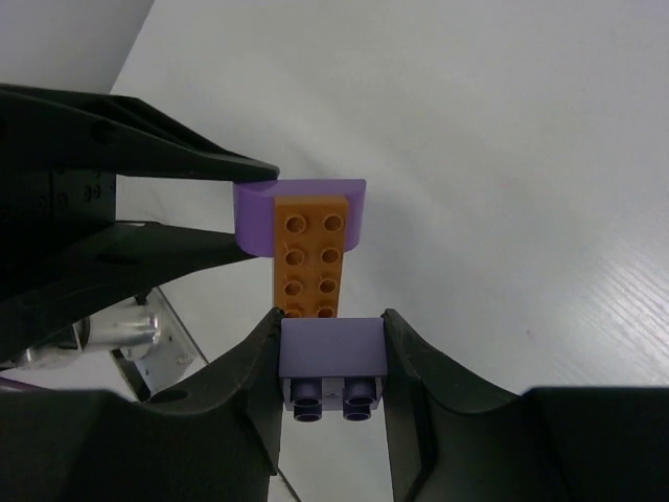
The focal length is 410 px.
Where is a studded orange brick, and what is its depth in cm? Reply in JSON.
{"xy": [309, 222], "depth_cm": 16.7}
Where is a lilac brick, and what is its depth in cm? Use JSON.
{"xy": [254, 198], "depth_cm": 17.0}
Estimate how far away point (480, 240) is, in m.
0.305
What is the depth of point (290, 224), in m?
0.167
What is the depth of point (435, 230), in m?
0.322
